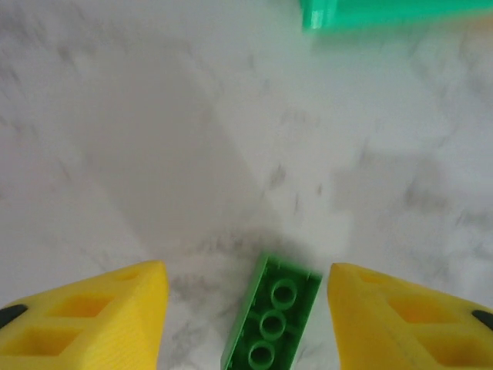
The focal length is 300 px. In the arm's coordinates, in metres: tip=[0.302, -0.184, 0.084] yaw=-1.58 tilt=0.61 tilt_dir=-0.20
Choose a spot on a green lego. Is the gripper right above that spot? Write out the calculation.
Green lego: pixel (267, 329)
Spot straight below the gripper: (231, 245)
Error right in the image ≈ 0.017 m
Error up in the image ≈ -0.040 m
Image right, in the arm's axes = (cos(yaw), sin(yaw)) = (cos(-1.58), sin(-1.58)) = (-0.009, -1.000)
Image up, in the arm's axes = (-sin(yaw), cos(yaw)) = (1.000, -0.009)
Move = error right × image right + error up × image up = 0.017 × (-0.009, -1.000) + (-0.040) × (1.000, -0.009) = (-0.040, -0.017) m
Goal = tip + move = (0.302, -0.184) + (-0.040, -0.017) = (0.262, -0.201) m
Length of the move = √((-0.040)² + (-0.017)²) = 0.043 m
Lined up (within 0.02 m)? 0.043 ≥ 0.02, so no
